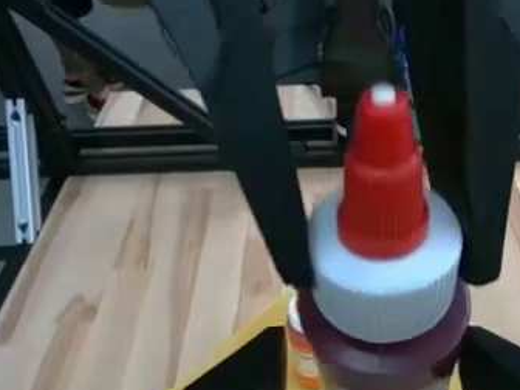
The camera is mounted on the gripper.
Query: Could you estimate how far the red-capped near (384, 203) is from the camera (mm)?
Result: About 72 mm
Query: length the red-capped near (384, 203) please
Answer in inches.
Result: About 1.0 in
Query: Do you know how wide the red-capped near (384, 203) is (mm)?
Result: About 11 mm
